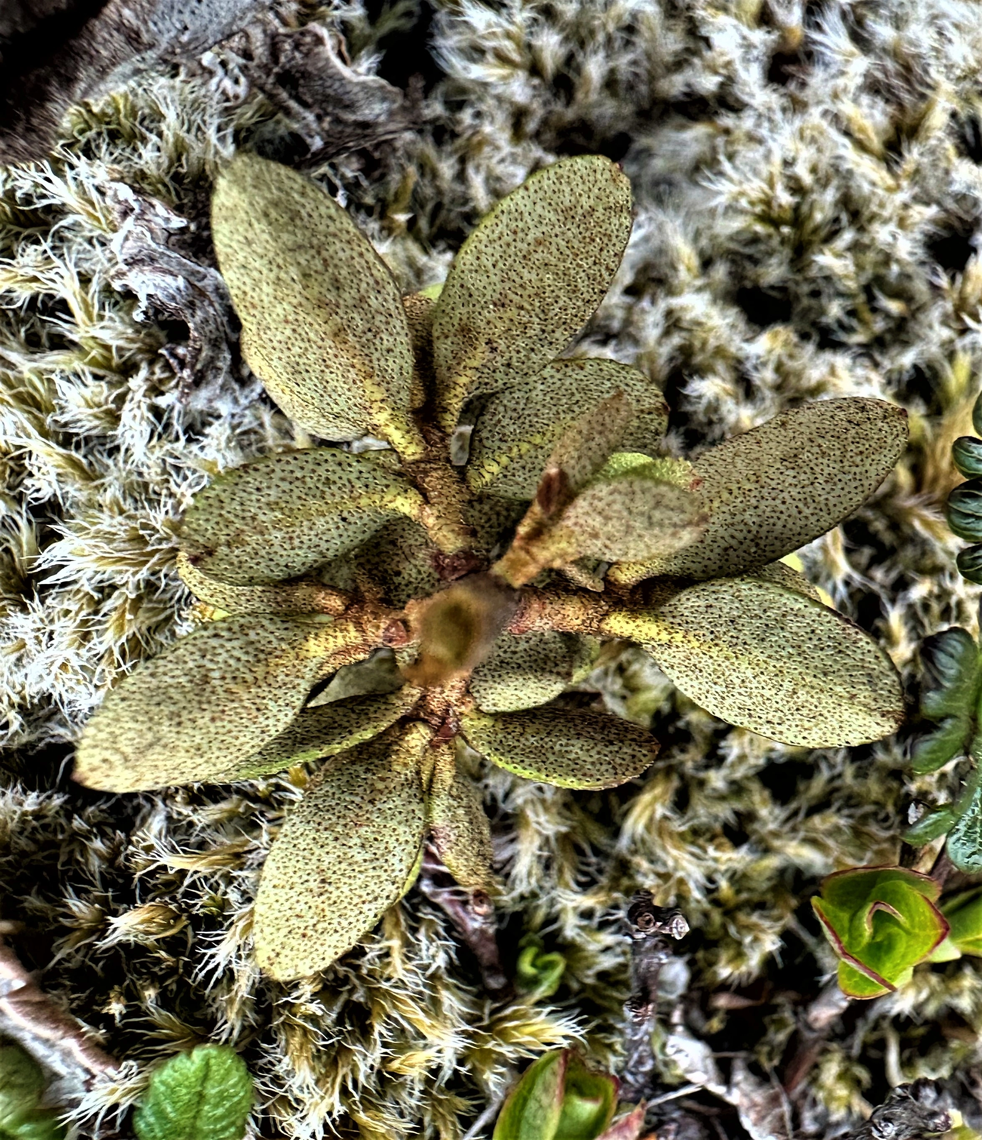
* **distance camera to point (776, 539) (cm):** 9.7
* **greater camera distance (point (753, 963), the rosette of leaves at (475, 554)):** point (753, 963)
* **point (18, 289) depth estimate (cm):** 12.0
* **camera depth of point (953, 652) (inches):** 4.4
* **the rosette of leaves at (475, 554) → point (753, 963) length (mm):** 46
